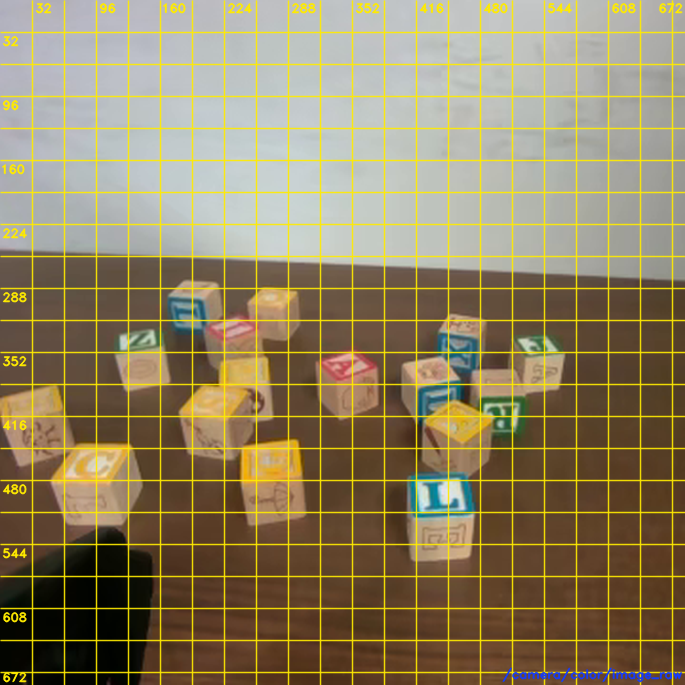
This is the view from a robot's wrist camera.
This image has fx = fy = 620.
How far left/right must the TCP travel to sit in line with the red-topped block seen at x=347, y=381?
Left by 5.9 cm.
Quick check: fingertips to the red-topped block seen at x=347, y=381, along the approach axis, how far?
28.1 cm.
